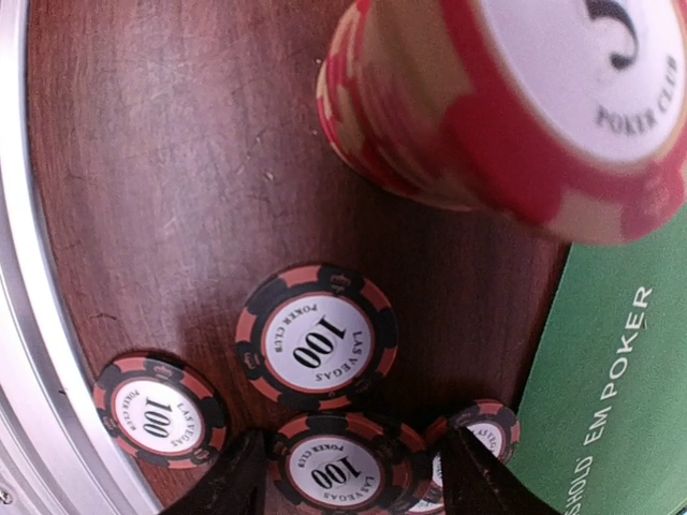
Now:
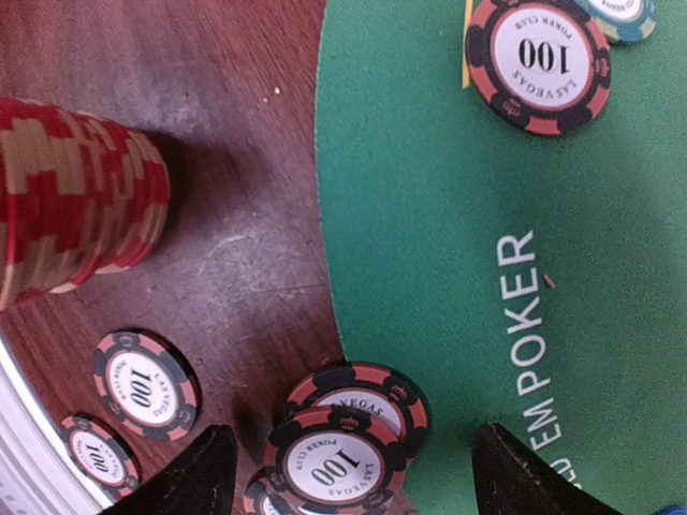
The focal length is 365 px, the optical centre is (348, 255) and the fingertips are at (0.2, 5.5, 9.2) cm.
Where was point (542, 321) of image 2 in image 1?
[632, 350]
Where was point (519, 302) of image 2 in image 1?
[629, 332]
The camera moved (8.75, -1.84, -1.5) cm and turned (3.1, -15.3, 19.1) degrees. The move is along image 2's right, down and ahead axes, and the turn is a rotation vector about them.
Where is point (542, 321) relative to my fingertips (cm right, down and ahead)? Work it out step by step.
Match in image 1: (632, 350)
Lens distortion: too large to triangulate
Estimated depth ≈ 8.8 cm
Right of the camera ≈ 5.2 cm
Down from the camera ≈ 1.8 cm
Offset = (right, down, depth) − fingertips = (5.2, 1.8, 8.8) − (0.2, 5.5, 9.2) = (5.0, -3.7, -0.4) cm
Would the fingertips close on that exact spot? no
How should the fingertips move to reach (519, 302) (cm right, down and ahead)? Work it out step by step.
Match in image 1: (629, 332)
Lens distortion: too large to triangulate
Estimated depth ≈ 8.7 cm
Right of the camera ≈ 4.4 cm
Down from the camera ≈ 1.2 cm
Offset = (right, down, depth) − fingertips = (4.4, 1.2, 8.7) − (0.2, 5.5, 9.2) = (4.2, -4.3, -0.5) cm
Would the fingertips close on that exact spot? no
